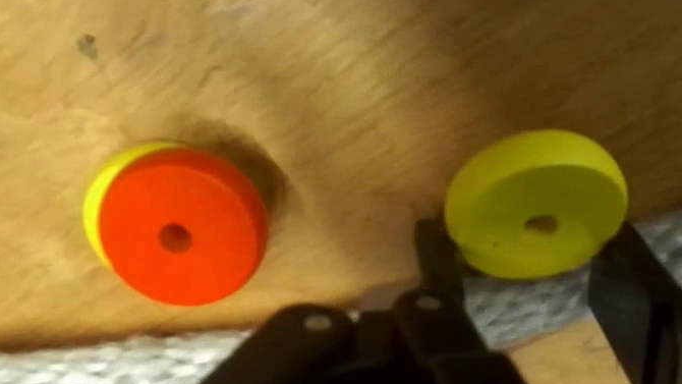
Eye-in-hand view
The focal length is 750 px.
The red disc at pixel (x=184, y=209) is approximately 1.7 in in width.
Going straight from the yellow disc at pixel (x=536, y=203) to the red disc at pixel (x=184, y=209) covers 2.9 in.
